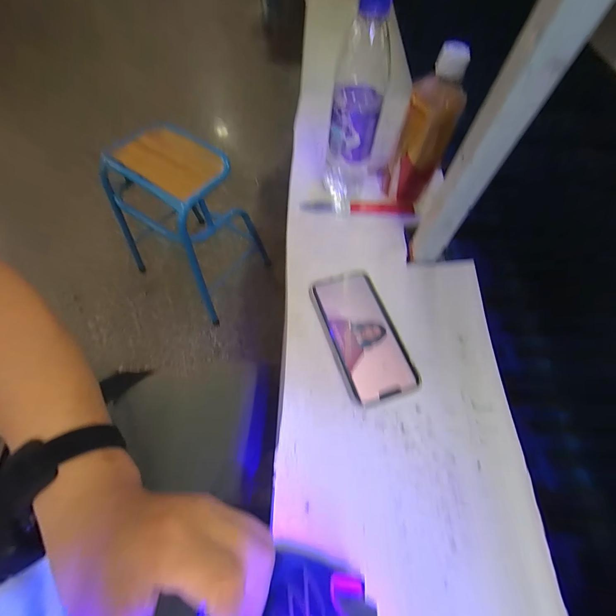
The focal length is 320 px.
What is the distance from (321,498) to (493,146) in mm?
364

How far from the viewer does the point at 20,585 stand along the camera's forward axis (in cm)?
24.0

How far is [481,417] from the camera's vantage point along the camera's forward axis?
1.110 feet

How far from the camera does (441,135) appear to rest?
1.335 feet

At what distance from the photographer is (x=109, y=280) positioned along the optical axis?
1193 mm

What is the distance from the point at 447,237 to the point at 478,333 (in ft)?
0.404

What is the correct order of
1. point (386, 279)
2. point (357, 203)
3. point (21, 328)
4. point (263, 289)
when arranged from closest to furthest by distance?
point (21, 328) → point (386, 279) → point (357, 203) → point (263, 289)

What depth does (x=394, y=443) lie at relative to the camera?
0.325 metres

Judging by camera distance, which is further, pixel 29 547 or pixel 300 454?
pixel 300 454

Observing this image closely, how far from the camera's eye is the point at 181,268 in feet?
4.011

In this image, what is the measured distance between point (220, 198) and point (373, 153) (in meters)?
1.005

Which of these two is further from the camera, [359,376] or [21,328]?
[359,376]

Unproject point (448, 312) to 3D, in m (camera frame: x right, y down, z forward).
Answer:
(0.174, 0.006, 0.391)

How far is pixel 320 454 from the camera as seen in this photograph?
0.319 meters

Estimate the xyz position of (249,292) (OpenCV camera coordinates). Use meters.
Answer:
(-0.217, -0.056, 1.167)

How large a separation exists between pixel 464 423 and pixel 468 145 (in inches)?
11.09

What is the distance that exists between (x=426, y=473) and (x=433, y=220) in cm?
28.2

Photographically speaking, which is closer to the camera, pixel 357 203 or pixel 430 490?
pixel 430 490

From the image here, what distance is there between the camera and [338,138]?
1.327 ft

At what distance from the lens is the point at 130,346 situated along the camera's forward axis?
1.152 m

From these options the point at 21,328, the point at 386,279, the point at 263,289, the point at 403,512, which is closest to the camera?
the point at 21,328

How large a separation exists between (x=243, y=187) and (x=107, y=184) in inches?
23.56

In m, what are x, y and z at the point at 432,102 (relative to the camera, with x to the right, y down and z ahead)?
(0.142, -0.235, 0.361)
